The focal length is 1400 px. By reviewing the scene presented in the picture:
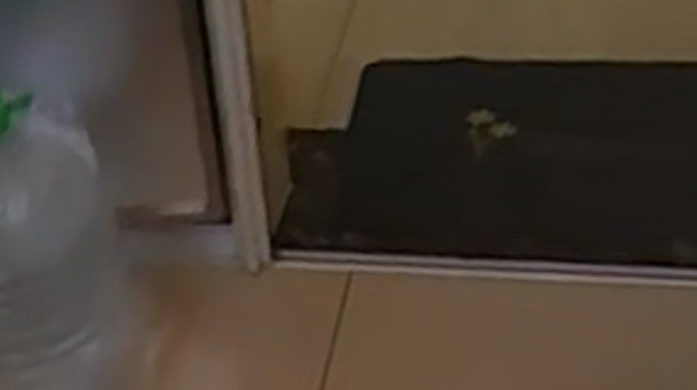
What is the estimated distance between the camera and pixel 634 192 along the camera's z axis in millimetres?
2108

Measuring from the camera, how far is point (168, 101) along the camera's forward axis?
176.8cm

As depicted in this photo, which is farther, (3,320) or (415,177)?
(415,177)

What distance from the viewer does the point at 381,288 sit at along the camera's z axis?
1914 millimetres

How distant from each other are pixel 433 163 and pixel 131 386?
1.940 ft

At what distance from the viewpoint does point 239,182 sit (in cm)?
186.6

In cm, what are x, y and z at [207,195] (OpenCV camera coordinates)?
(-18.3, 0.0, 181.0)

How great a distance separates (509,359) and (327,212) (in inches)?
15.26

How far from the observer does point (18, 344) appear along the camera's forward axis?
159.7 cm

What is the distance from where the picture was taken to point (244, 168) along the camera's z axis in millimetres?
1861

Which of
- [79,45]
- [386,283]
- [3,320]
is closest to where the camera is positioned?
[3,320]

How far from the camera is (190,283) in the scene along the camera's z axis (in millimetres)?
1863

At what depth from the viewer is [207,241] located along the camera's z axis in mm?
1888

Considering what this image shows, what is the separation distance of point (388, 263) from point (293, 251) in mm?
131

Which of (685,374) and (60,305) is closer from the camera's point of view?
(60,305)

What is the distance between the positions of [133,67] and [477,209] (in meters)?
0.610

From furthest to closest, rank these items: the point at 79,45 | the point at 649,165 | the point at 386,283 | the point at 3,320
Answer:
the point at 649,165 → the point at 386,283 → the point at 79,45 → the point at 3,320

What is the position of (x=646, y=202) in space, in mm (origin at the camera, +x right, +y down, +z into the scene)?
(437, 11, 2097)

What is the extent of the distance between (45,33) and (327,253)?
485mm

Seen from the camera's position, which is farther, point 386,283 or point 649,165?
point 649,165

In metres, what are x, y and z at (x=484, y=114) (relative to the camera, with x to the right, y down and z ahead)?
(0.207, -0.123, 2.160)

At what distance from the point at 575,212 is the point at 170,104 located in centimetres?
65.9

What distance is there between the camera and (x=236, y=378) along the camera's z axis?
1.868 metres
